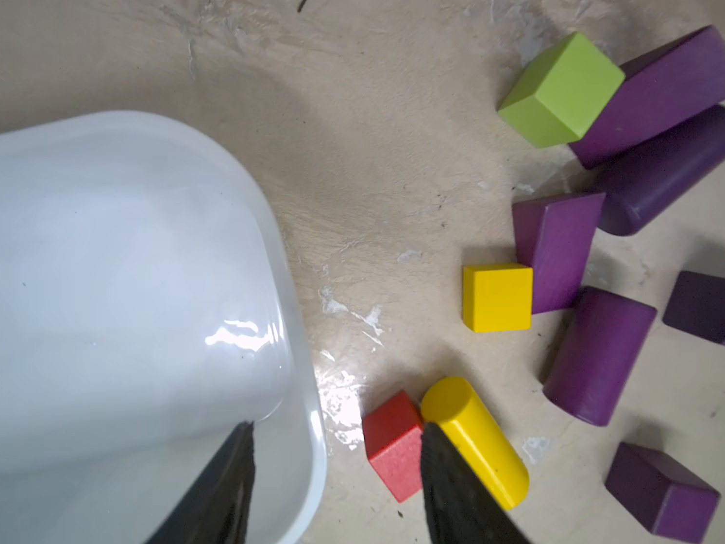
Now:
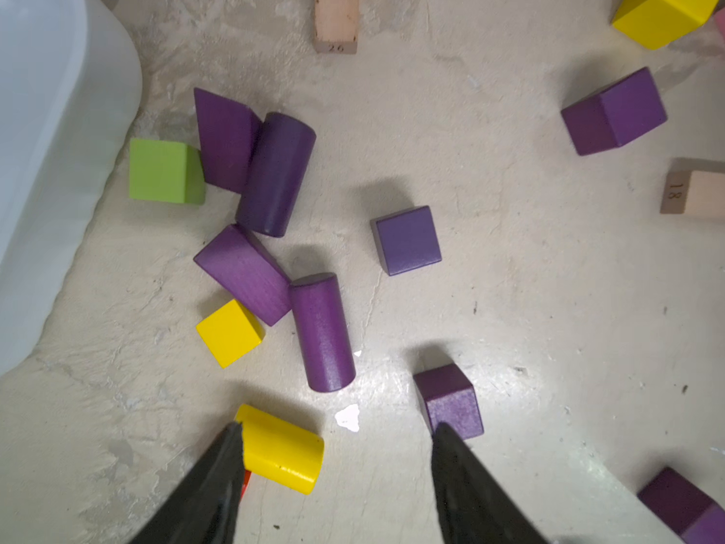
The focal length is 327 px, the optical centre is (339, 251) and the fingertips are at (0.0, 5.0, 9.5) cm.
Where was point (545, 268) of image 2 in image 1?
out of view
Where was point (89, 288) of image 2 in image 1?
[366, 158]
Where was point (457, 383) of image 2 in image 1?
[698, 482]
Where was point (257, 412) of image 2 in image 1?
[477, 396]
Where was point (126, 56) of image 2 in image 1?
out of view
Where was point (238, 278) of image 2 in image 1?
[551, 250]
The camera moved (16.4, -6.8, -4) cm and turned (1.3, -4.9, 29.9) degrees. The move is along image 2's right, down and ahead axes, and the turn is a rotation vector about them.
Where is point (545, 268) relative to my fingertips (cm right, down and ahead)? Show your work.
Same point in image 1: out of view, so can't triangulate
Depth: about 20.9 cm
Right of the camera = (x - centre x) * depth / focal length = (545 - 339) * 20.9 / 327 = 13.2 cm
Down from the camera = (y - centre y) * depth / focal length = (268 - 251) * 20.9 / 327 = 1.1 cm
From the fingertips = (right, down, depth) - fingertips = (13.2, 1.1, 20.9) - (0.0, 5.0, 9.5) = (13.2, -3.9, 11.4) cm
Between the fingers? no
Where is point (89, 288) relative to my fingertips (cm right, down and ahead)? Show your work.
Same point in image 1: (366, 158)
Lens distortion: small
Corrected for the turn = (366, 158) rotated by (-1.3, 4.9, -29.9) degrees = (345, 157)
Shift in x = 345 - 89 = 256 px
Pixels from centre = 345 - 339 = 6 px
Depth = (focal length * move right - pixels from centre * move ahead) / shift = (327 * 16.4 - 6 * (-4)) / 256 = (5362.8 - (-24)) / 256 = 5386.8 / 256 = 21.0 cm
Right of the camera: about -16.1 cm
Down from the camera: about 2.2 cm
From the fingertips = (right, down, depth) - fingertips = (-16.1, 2.2, 21.0) - (0.0, 5.0, 9.5) = (-16.1, -2.8, 11.5) cm
Between the fingers? no
